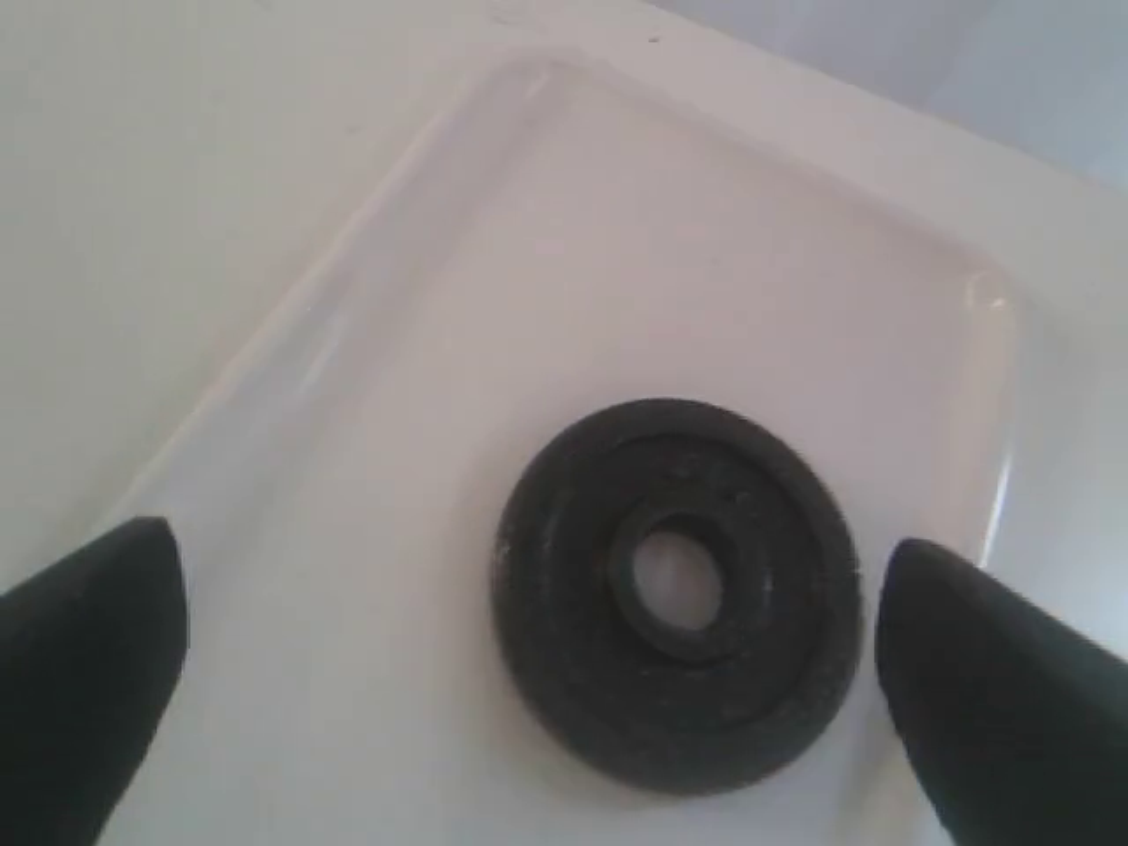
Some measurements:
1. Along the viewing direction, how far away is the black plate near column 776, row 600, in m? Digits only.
0.210
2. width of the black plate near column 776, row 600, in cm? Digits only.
8.9
